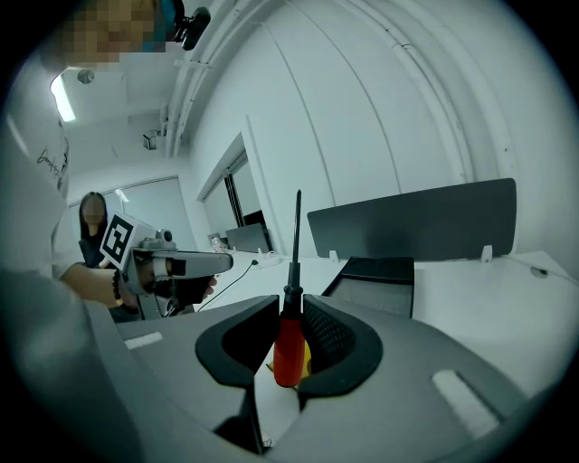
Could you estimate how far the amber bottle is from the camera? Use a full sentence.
I'd need a view that shows the amber bottle, and this one doesn't.
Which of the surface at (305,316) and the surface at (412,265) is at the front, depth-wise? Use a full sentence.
In the comparison between the surface at (305,316) and the surface at (412,265), the closer to the camera is the surface at (305,316).
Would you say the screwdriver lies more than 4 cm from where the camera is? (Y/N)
Y
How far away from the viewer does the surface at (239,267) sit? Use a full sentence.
The camera is separated from the surface at (239,267) by 91.6 cm.
